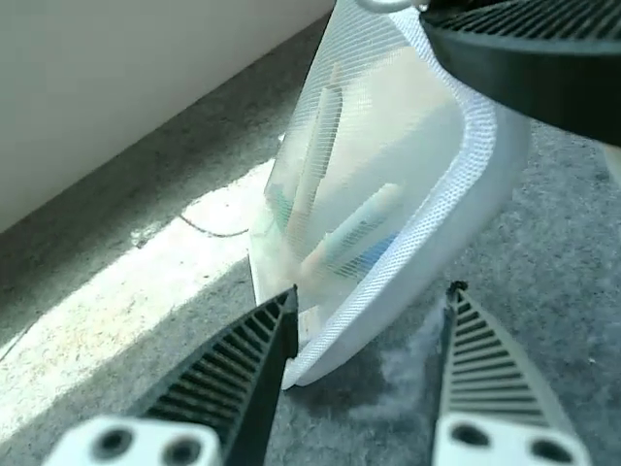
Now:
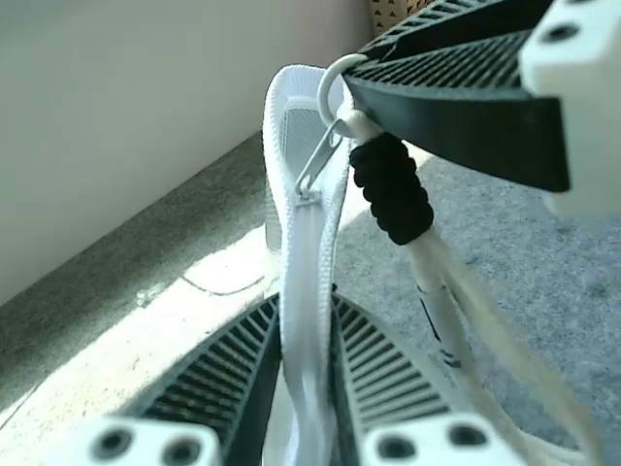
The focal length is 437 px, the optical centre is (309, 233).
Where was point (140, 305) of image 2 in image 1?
[135, 245]
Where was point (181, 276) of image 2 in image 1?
[179, 215]
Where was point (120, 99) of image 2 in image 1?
[107, 13]
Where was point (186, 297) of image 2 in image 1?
[184, 238]
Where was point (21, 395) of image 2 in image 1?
[13, 336]
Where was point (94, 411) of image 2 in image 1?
[88, 355]
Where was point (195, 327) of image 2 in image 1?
[193, 270]
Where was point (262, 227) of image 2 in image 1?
[267, 164]
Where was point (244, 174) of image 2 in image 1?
[247, 103]
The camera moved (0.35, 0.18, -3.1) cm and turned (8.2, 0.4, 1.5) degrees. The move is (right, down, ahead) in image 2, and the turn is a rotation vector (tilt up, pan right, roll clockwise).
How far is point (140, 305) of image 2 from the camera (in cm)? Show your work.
Same point in image 1: (135, 245)
Lens distortion: small
With the camera's turn undone = (135, 245) rotated by (-8.2, -0.4, -1.5) degrees = (130, 313)
Shift in x = 130 - 140 = -10 px
Pixels from centre = 130 - 309 = -179 px
Depth = (focal length · move right - pixels from centre · move ahead) / shift = (437 · 0.35 - (-179) · (-3.1)) / (-10) = (152.95 - 554.9) / (-10) = -401.95 / (-10) = 40.2 cm
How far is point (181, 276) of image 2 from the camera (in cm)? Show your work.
Same point in image 1: (179, 215)
Lens distortion: small
With the camera's turn undone = (179, 215) rotated by (-8.2, -0.4, -1.5) degrees = (175, 281)
Shift in x = 175 - 181 = -6 px, too small to triangulate
Depth ≈ 40.9 cm
